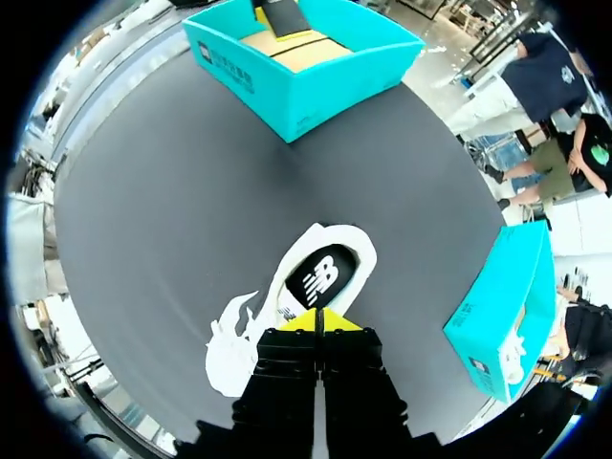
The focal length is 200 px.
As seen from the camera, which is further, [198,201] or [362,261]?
[198,201]

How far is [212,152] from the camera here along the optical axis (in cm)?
26.4

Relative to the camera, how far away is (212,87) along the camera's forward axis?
0.890ft

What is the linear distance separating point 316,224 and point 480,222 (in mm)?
355

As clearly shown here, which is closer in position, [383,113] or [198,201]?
[198,201]

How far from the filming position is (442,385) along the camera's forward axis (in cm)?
29.4

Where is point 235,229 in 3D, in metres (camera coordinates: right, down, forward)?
(-0.118, -0.009, 0.261)

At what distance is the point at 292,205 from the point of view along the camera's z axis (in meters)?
0.28

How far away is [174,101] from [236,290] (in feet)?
1.29

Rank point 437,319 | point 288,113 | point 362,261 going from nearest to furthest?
point 362,261 → point 288,113 → point 437,319

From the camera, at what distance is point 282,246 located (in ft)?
0.88

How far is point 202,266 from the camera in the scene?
0.815ft

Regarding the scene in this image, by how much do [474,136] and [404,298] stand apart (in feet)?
5.23

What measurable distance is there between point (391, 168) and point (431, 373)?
0.41 meters

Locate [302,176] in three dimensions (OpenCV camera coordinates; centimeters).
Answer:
(-2.7, -8.5, 28.1)

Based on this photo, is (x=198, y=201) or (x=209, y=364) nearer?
(x=209, y=364)

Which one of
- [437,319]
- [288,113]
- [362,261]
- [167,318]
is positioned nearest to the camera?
[362,261]

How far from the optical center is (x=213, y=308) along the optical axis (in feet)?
0.81

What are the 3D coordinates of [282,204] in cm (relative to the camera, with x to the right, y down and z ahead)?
(-5.4, -4.3, 27.4)

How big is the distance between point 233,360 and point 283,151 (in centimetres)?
28.9

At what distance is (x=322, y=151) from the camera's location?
289 mm

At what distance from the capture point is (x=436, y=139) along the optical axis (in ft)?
1.09

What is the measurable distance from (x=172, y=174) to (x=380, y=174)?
0.34 metres
